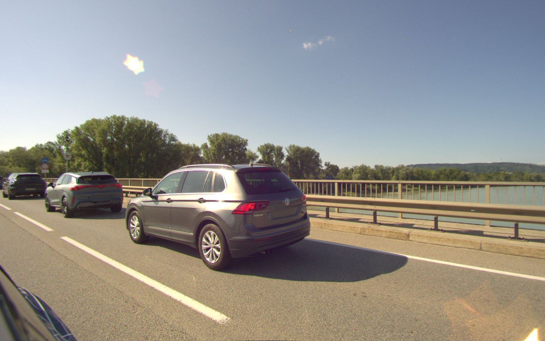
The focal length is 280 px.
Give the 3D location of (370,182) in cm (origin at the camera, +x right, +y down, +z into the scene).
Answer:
(296, 37, 819)

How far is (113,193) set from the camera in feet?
33.2

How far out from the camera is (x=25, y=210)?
12.6 meters

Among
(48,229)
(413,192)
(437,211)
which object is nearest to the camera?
(437,211)

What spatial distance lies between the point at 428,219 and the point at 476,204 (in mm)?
2026

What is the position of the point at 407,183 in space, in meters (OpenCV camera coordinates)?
(3.71, 0.36, 7.53)

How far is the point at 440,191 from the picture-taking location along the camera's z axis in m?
6.96

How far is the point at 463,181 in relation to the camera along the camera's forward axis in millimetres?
6674

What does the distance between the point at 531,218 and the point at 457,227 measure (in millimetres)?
1630

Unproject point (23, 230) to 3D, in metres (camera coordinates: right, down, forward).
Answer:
(-6.81, 1.63, 7.88)

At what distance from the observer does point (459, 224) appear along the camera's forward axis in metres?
6.75

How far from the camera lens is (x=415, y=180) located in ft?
24.2

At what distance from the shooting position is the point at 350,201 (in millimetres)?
6844

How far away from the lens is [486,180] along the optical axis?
6391mm

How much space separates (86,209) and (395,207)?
9.55 m

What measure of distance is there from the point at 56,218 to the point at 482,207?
12554 mm

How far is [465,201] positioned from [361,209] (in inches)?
82.9

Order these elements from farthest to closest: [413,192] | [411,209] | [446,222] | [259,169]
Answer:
[413,192] > [446,222] > [411,209] > [259,169]

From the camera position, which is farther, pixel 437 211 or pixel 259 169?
pixel 437 211

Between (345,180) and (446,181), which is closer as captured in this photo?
(446,181)

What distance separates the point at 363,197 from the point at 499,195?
290 cm

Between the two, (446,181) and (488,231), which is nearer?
(488,231)

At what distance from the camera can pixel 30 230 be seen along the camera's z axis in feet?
25.7
